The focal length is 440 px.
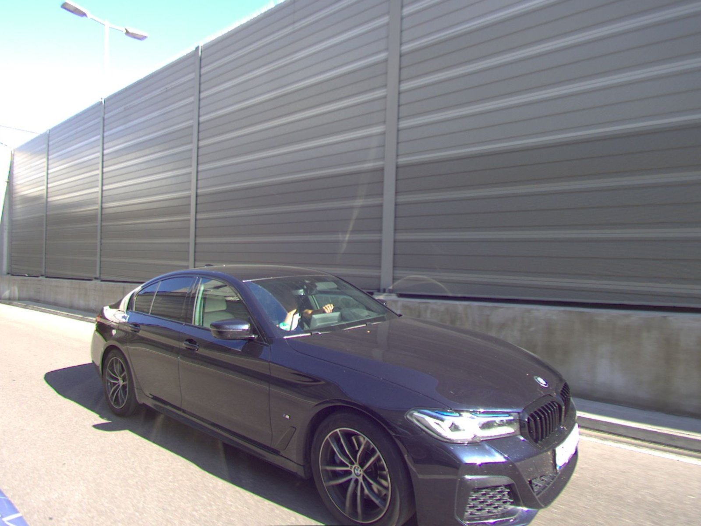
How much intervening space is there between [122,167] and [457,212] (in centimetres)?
956

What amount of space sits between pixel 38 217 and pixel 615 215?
18.3 meters

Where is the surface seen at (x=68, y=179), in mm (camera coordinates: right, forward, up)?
(-9338, 13877, 2670)

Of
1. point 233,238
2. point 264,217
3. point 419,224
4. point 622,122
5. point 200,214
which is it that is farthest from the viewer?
point 200,214

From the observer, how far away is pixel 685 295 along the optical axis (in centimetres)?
413

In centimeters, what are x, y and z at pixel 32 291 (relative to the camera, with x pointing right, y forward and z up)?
(-1183, 1552, -101)

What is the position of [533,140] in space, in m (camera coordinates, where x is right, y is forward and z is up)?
(2.01, 4.94, 1.32)

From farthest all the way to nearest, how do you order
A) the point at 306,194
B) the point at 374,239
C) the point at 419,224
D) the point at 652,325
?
the point at 306,194
the point at 374,239
the point at 419,224
the point at 652,325

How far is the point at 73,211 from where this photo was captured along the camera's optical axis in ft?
44.3

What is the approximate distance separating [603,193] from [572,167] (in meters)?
0.40

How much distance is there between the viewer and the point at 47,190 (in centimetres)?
1521

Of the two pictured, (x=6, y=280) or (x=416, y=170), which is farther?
(x=6, y=280)

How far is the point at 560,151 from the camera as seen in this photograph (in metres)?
4.72

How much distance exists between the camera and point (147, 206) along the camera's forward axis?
10476mm

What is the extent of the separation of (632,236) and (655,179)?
1.76 ft

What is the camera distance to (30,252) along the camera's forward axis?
16.3 m

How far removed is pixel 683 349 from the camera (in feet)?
13.1

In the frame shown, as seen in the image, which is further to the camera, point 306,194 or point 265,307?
point 306,194

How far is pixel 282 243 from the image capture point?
741cm

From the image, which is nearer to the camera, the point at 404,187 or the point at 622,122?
the point at 622,122

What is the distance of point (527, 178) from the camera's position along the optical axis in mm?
4963

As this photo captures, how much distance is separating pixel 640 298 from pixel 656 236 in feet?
1.92

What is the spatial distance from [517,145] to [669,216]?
1589 millimetres
